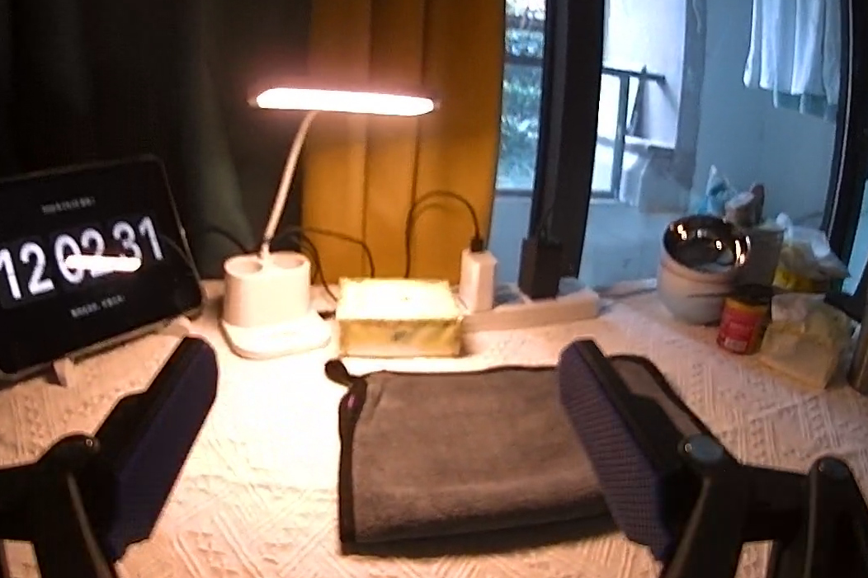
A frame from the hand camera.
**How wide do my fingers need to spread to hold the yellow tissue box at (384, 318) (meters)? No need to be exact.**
Close to 0.12 meters.

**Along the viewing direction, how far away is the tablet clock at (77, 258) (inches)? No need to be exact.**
Depth: 17 inches.

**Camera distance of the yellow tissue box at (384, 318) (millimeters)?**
477 millimeters.

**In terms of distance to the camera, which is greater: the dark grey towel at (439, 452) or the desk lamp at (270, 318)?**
I'd go with the desk lamp.

